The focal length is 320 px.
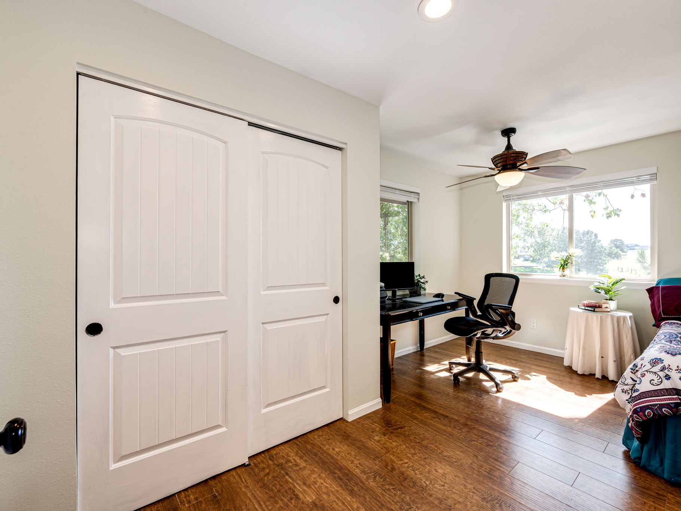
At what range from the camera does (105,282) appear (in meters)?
1.50

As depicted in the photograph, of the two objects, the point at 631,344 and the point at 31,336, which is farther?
the point at 631,344

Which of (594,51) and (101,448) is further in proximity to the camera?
(594,51)

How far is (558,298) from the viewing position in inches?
155

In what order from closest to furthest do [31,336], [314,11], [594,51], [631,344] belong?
[31,336], [314,11], [594,51], [631,344]

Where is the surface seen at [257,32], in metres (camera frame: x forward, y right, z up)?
(1.75, -0.46, 1.24)

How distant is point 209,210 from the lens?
5.88ft

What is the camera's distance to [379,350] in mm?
2754

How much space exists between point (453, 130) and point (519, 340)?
9.77 feet

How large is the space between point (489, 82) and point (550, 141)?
5.40ft

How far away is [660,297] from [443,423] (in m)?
2.33

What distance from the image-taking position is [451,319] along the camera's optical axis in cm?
336

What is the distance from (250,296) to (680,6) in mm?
2726

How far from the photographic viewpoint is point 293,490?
5.55 feet

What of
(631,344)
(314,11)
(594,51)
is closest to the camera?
(314,11)

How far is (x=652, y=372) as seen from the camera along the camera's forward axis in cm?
183

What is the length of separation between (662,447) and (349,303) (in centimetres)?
198

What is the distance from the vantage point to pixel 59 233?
4.54 feet

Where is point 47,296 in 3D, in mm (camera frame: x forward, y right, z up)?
(1358, -1255, -175)

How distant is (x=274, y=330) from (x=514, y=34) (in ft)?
7.39

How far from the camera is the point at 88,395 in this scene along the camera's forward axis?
1.46 m

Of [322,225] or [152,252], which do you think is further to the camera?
[322,225]

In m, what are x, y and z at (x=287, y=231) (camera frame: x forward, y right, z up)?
(2.12, -0.35, 0.16)
